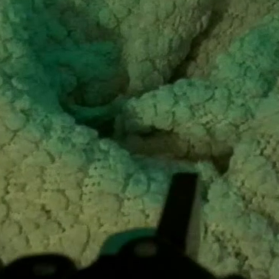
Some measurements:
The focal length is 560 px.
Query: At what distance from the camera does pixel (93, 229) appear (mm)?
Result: about 265 millimeters
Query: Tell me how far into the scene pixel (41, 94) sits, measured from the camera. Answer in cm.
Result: about 29.5 centimeters
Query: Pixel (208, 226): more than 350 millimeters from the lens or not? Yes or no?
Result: no
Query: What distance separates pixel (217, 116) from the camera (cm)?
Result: about 28.3 centimeters
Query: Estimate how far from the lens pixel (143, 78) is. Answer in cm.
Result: about 33.1 centimeters
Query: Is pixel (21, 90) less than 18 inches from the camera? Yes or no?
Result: yes
